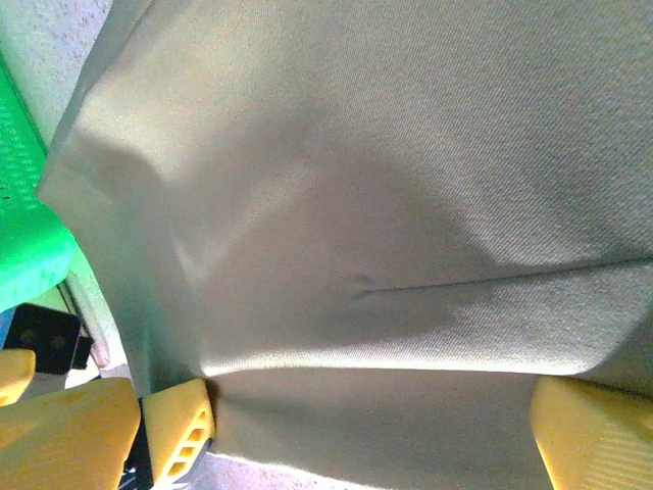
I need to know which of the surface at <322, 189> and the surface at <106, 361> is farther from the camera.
The surface at <106, 361>.
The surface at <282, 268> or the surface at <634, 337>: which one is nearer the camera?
The surface at <634, 337>.
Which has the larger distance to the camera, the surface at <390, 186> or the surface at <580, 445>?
The surface at <390, 186>.
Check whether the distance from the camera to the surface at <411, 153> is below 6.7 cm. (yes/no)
No.
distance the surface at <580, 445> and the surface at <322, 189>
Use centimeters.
About 8.8 cm.
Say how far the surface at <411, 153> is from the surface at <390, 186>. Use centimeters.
About 1.1 cm.
